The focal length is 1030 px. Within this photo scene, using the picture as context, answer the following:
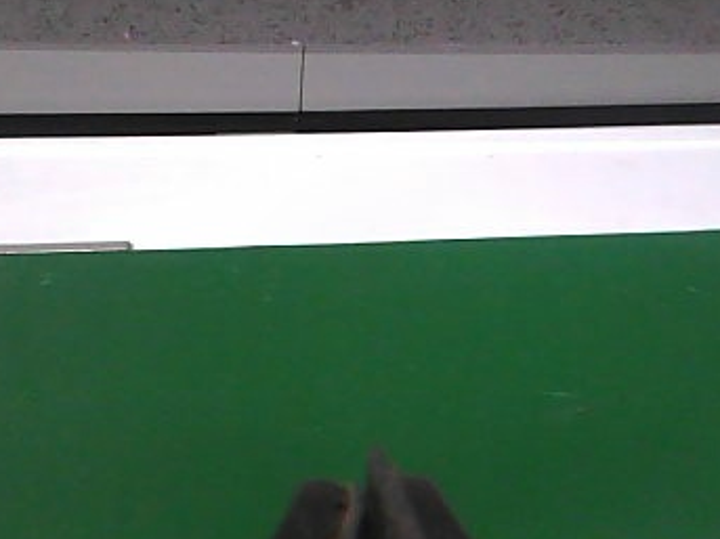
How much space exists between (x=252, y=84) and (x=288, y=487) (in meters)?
0.289

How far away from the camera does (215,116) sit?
0.565 metres

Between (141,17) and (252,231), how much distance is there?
117 mm

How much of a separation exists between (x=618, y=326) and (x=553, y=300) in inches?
1.01

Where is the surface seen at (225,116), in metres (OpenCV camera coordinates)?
(-0.073, -0.083, 0.566)

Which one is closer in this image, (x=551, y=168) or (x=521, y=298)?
(x=521, y=298)

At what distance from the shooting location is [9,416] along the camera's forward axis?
1.084ft

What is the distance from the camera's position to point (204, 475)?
12.59 inches

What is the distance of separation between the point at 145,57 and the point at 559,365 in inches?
11.15

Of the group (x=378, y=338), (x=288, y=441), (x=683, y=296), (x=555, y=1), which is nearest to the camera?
(x=288, y=441)

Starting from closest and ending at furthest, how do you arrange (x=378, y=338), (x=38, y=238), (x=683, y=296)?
(x=378, y=338) < (x=683, y=296) < (x=38, y=238)

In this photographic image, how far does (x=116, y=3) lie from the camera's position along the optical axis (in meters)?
0.501

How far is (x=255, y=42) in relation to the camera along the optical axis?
529 mm

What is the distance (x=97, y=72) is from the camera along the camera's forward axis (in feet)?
1.753

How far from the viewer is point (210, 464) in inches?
12.73

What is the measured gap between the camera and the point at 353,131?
1.908 ft

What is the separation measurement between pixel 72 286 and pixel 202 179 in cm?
17.1

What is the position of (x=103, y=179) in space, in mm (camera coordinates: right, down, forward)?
(-131, -46, 528)

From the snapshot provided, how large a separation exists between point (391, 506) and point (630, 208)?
46.4cm

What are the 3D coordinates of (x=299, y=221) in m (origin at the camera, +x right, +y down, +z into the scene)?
(-0.031, -0.024, 0.518)

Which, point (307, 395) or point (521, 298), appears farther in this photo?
point (521, 298)

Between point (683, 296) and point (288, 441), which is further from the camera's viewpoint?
point (683, 296)

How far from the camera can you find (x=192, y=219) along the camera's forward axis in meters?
0.513
